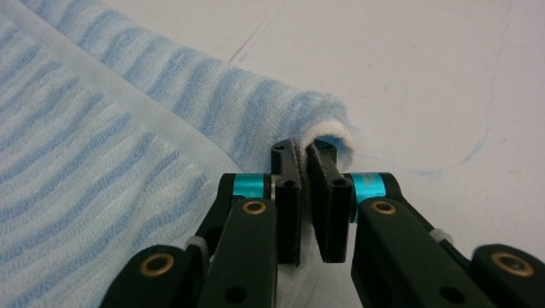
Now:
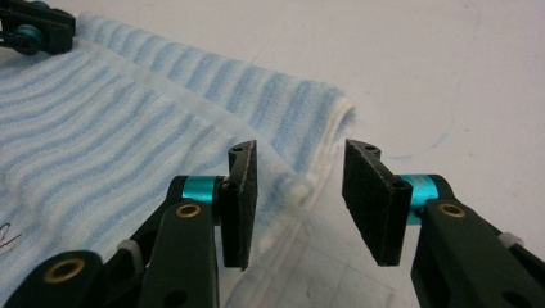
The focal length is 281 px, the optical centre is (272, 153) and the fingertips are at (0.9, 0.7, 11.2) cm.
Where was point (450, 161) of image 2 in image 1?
[486, 178]
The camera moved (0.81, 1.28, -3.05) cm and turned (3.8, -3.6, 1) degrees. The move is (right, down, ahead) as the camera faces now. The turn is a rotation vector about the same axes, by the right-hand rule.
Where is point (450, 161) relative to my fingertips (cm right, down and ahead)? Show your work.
Match in image 1: (486, 178)
Lens distortion: small
Corrected for the turn = (486, 178) rotated by (-3.8, 3.6, -1) degrees = (518, 195)
Parallax in x = 518 - 450 = 68 px
Pixels from centre = 518 - 272 = 246 px
Depth = (focal length · move right - pixels from centre · move ahead) / parallax = (281 · 0.81 - 246 · (-3.05)) / 68 = (227.61 - (-750.3)) / 68 = 977.91 / 68 = 14.4 cm
Right of the camera ≈ 9.3 cm
Down from the camera ≈ 0.4 cm
Offset = (right, down, depth) - fingertips = (9.3, 0.4, 14.4) - (0.9, 0.7, 11.2) = (8.4, -0.3, 3.2) cm
Between the fingers? no
